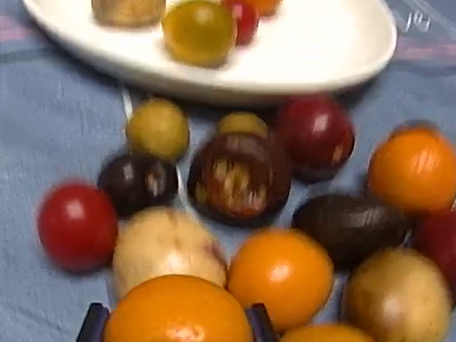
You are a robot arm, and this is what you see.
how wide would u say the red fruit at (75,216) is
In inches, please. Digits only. 1.1
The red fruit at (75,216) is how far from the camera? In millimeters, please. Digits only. 149
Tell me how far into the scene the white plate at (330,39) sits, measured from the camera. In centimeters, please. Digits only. 28.6
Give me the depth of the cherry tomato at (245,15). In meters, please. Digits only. 0.249
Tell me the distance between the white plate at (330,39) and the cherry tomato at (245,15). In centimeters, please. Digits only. 7.7
